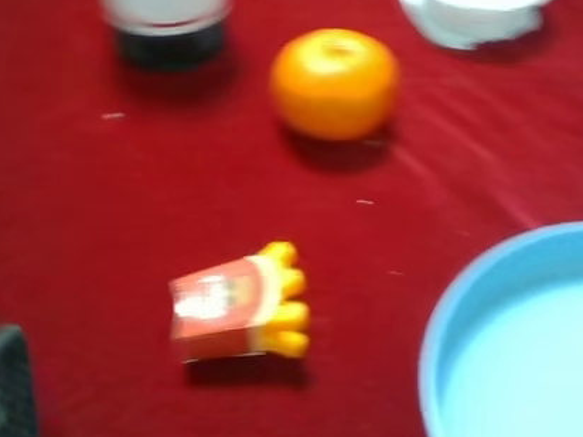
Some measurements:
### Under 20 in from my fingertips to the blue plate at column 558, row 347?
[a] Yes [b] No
[a]

